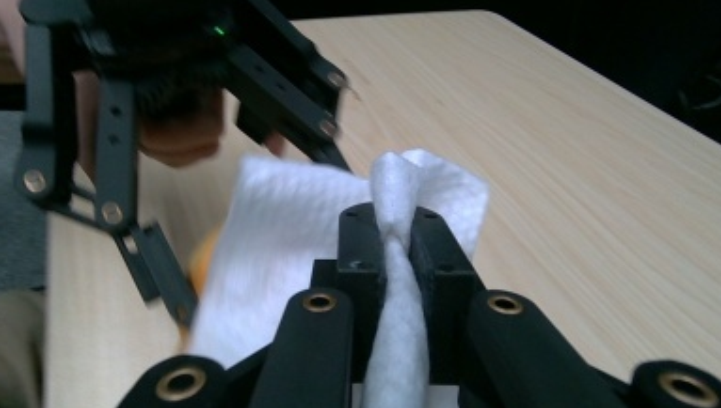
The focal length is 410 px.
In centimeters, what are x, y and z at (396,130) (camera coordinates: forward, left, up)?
(37.8, -3.3, 6.7)

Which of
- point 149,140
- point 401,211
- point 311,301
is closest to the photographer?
point 311,301

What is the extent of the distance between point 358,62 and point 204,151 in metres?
0.311

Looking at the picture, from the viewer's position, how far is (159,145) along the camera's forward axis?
6.90 inches

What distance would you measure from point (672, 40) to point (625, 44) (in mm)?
130

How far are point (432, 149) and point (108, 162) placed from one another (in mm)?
279

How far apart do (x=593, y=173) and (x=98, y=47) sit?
38.0 cm

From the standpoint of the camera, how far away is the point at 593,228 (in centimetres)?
31.6

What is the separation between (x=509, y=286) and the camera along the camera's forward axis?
0.264 meters

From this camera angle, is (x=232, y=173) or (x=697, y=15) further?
(x=697, y=15)

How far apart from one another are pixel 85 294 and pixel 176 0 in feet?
0.557

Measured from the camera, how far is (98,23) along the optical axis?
0.132 metres

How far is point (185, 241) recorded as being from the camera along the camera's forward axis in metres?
0.256

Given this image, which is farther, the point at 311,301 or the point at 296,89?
the point at 296,89

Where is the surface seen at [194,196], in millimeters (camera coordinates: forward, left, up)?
(285, 117, 5)

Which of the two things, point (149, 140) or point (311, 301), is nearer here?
point (311, 301)

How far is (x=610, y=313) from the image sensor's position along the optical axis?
0.856 feet

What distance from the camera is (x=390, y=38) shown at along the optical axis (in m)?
0.530

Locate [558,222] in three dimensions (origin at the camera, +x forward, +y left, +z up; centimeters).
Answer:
(31.6, -15.0, -1.4)

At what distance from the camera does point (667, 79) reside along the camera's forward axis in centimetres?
145.3

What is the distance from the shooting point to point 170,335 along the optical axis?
0.690ft

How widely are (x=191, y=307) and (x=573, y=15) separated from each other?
1.674 meters

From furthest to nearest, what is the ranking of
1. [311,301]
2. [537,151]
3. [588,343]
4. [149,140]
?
[537,151] > [588,343] > [149,140] > [311,301]
